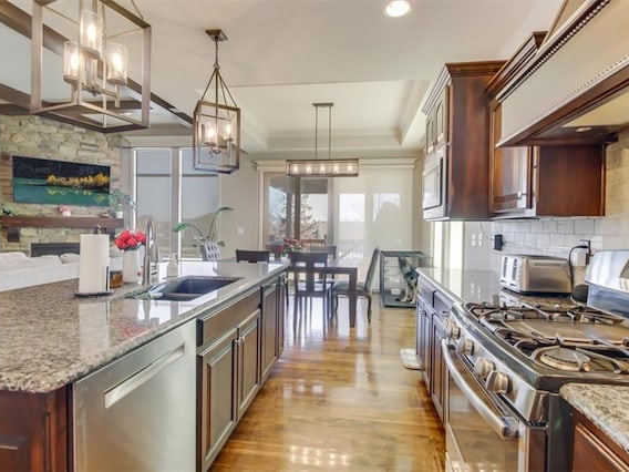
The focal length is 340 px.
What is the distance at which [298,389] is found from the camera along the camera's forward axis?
8.94 ft

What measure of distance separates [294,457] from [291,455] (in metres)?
0.02

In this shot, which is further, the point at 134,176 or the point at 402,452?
the point at 134,176

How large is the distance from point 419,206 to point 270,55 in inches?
169

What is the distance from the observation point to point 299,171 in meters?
4.66

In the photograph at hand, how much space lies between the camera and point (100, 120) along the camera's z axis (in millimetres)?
6263

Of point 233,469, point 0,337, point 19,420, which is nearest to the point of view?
point 19,420

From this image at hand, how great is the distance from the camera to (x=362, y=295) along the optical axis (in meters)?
4.49

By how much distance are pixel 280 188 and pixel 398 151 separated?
2.35m

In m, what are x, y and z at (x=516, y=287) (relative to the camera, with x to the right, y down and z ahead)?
(1.17, 0.30, 1.93)

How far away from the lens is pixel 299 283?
4750mm

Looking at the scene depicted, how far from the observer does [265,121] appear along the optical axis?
18.8 ft

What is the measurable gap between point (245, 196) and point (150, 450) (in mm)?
5748

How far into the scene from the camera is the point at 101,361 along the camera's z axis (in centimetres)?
96

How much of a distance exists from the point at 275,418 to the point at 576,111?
2.35 m

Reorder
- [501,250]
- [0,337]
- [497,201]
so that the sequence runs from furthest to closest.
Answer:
[501,250] → [497,201] → [0,337]

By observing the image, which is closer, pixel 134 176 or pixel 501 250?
pixel 501 250

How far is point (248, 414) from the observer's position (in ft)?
7.76

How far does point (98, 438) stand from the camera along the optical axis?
98cm

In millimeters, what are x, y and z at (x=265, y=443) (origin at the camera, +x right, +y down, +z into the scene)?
(-293, 1246, 2069)

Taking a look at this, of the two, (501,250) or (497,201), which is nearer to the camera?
(497,201)

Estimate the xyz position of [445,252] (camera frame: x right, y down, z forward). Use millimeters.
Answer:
(1933, 234, 4950)

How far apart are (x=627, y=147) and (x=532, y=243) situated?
0.91 m
